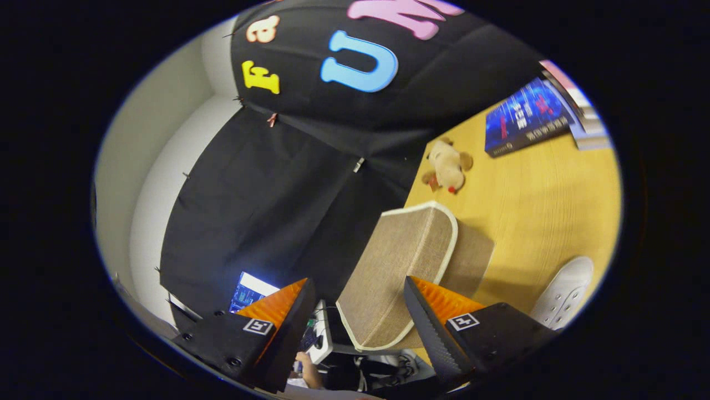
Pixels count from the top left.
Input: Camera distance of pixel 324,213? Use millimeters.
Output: ~1079 mm
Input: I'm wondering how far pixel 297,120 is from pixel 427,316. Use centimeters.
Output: ~135.7 cm
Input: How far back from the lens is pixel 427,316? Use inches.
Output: ~3.2 in
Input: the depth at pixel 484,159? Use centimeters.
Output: ~38.8 cm
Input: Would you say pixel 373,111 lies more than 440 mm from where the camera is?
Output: yes
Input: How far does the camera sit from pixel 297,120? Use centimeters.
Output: ~109.2 cm
